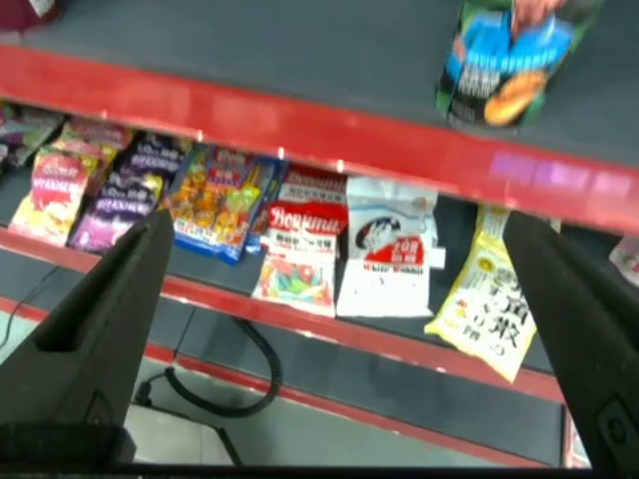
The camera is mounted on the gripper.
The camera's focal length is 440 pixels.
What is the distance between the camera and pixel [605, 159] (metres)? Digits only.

0.271

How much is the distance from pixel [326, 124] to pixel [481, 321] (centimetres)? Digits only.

45.0

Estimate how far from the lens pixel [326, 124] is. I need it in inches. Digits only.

11.6

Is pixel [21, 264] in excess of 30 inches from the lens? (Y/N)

Y

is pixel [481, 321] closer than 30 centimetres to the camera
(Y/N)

N

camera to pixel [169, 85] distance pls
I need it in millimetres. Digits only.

305

